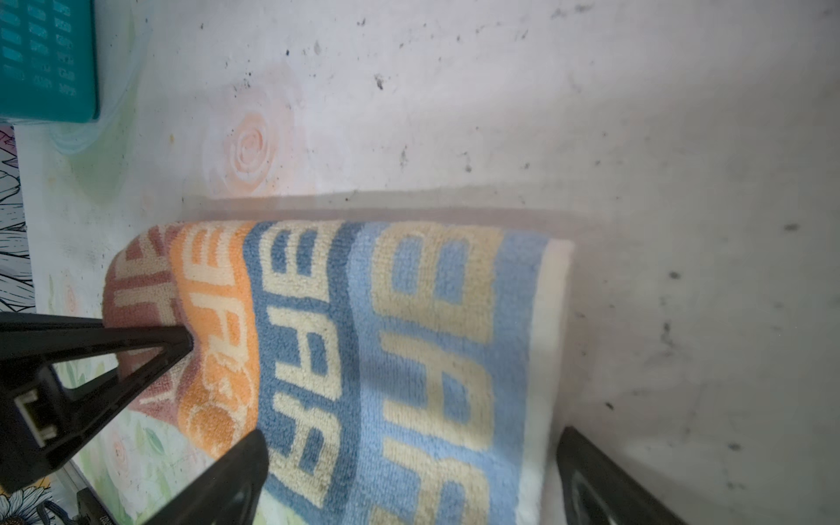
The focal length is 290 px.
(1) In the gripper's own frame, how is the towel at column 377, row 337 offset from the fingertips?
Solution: 0.011 m left / 0.022 m up / 0.023 m forward
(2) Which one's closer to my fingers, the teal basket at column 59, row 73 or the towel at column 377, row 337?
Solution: the towel
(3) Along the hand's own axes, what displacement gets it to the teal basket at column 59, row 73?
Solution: 0.268 m left / 0.117 m up / 0.211 m forward
